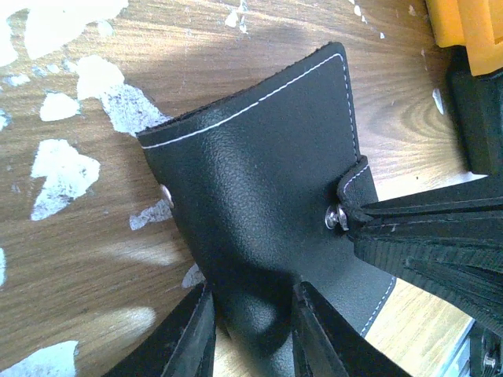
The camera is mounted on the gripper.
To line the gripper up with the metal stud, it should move 1.1 inches to the right and 0.8 inches up.
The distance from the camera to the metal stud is 4.1 inches.
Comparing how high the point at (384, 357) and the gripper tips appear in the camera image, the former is lower.
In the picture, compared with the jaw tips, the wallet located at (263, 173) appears higher.
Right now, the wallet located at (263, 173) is 1.6 inches from the gripper tips.
